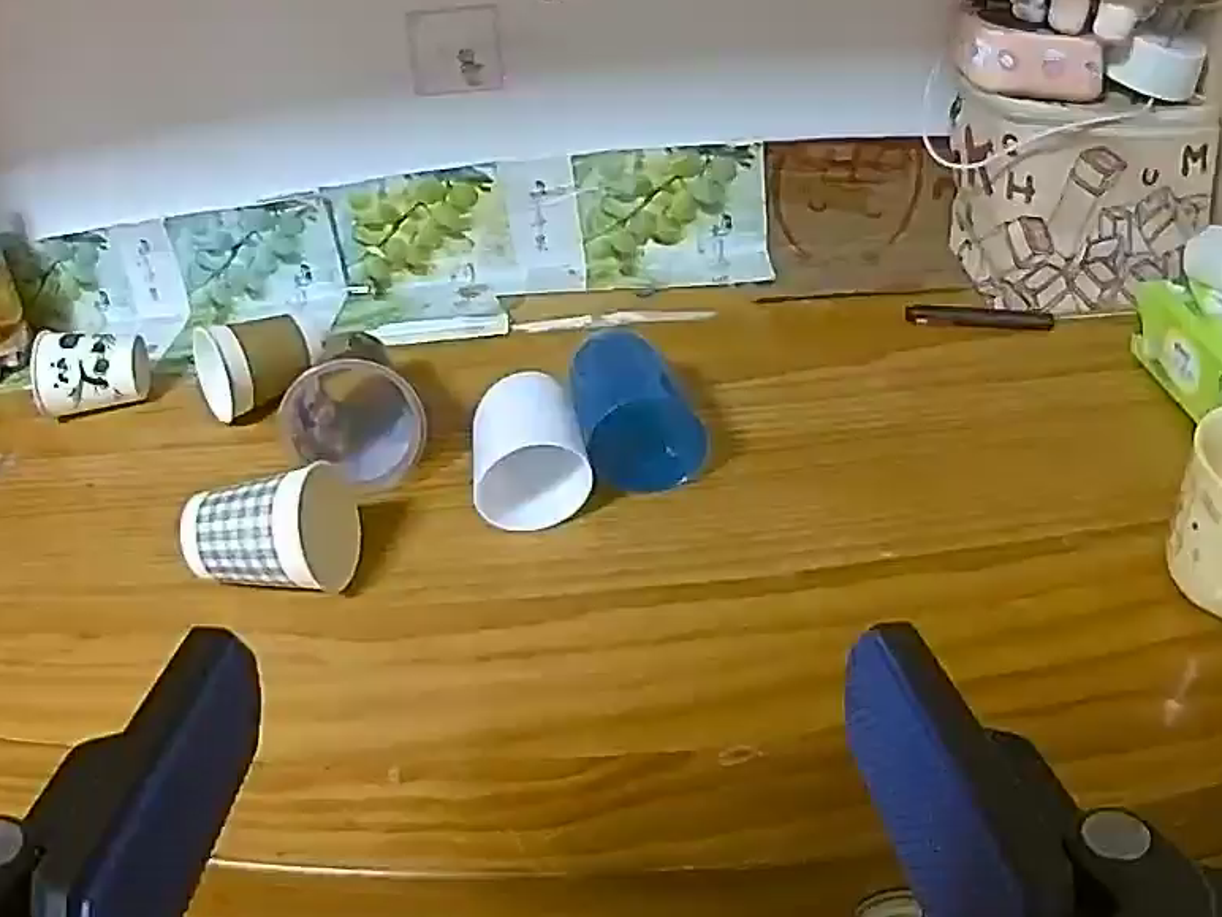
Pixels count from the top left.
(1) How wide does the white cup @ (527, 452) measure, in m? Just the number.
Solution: 0.061
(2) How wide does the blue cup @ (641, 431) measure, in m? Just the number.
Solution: 0.061
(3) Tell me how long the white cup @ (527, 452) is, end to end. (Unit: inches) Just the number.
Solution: 3.8
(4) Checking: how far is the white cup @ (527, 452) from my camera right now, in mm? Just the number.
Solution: 529
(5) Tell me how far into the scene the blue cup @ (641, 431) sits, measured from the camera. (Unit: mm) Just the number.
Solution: 549
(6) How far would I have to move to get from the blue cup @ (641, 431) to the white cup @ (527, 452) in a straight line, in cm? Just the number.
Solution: 6.7
